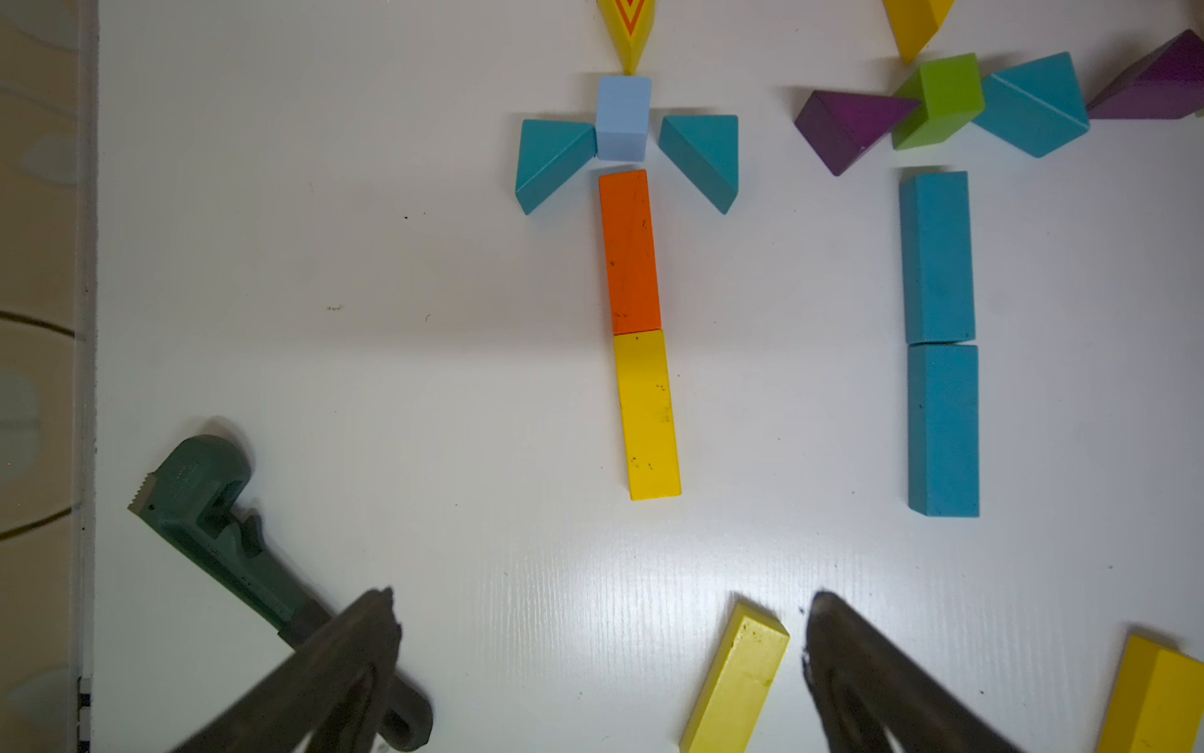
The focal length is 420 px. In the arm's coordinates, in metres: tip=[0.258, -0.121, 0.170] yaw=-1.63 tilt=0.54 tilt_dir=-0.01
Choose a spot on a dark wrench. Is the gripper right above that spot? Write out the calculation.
Dark wrench: pixel (208, 522)
Where the gripper would land: (608, 484)
Gap right in the picture ≈ -0.241 m
Gap up in the picture ≈ -0.020 m
Picture right, in the arm's axes = (cos(yaw), sin(yaw)) = (cos(-1.63), sin(-1.63)) = (-0.059, -0.998)
Picture up, in the arm's axes = (-sin(yaw), cos(yaw)) = (0.998, -0.059)
Move = gap right · picture right + gap up · picture up = -0.241 · (-0.059, -0.998) + (-0.020) · (0.998, -0.059) = (-0.006, 0.242) m
New position = tip + move = (0.258, -0.121) + (-0.006, 0.242) = (0.252, 0.121) m
Length of the move = √((-0.006)² + 0.242²) = 0.242 m
Lined up (within 0.02 m)? 0.242 ≥ 0.02, so no
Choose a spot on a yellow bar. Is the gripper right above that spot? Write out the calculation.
Yellow bar: pixel (647, 414)
Where the gripper would land: (608, 484)
Gap right in the picture ≈ 0.023 m
Gap up in the picture ≈ 0.040 m
Picture right, in the arm's axes = (cos(yaw), sin(yaw)) = (cos(-1.63), sin(-1.63)) = (-0.059, -0.998)
Picture up, in the arm's axes = (-sin(yaw), cos(yaw)) = (0.998, -0.059)
Move = gap right · picture right + gap up · picture up = 0.023 · (-0.059, -0.998) + 0.040 · (0.998, -0.059) = (0.039, -0.025) m
New position = tip + move = (0.258, -0.121) + (0.039, -0.025) = (0.297, -0.146) m
Length of the move = √(0.039² + (-0.025)²) = 0.046 m
Lined up (within 0.02 m)? 0.046 ≥ 0.02, so no
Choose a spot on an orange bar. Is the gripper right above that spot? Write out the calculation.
Orange bar: pixel (628, 251)
Where the gripper would land: (608, 484)
Gap right in the picture ≈ 0.012 m
Gap up in the picture ≈ 0.130 m
Picture right, in the arm's axes = (cos(yaw), sin(yaw)) = (cos(-1.63), sin(-1.63)) = (-0.059, -0.998)
Picture up, in the arm's axes = (-sin(yaw), cos(yaw)) = (0.998, -0.059)
Move = gap right · picture right + gap up · picture up = 0.012 · (-0.059, -0.998) + 0.130 · (0.998, -0.059) = (0.129, -0.020) m
New position = tip + move = (0.258, -0.121) + (0.129, -0.020) = (0.387, -0.141) m
Length of the move = √(0.129² + (-0.020)²) = 0.131 m
Lined up (within 0.02 m)? 0.131 ≥ 0.02, so no
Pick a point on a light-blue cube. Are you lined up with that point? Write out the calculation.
Light-blue cube: pixel (623, 117)
Where the gripper would land: (608, 484)
Gap right in the picture ≈ 0.009 m
Gap up in the picture ≈ 0.194 m
Picture right, in the arm's axes = (cos(yaw), sin(yaw)) = (cos(-1.63), sin(-1.63)) = (-0.059, -0.998)
Picture up, in the arm's axes = (-sin(yaw), cos(yaw)) = (0.998, -0.059)
Move = gap right · picture right + gap up · picture up = 0.009 · (-0.059, -0.998) + 0.194 · (0.998, -0.059) = (0.193, -0.020) m
New position = tip + move = (0.258, -0.121) + (0.193, -0.020) = (0.451, -0.141) m
Length of the move = √(0.193² + (-0.020)²) = 0.194 m
Lined up (within 0.02 m)? 0.194 ≥ 0.02, so no
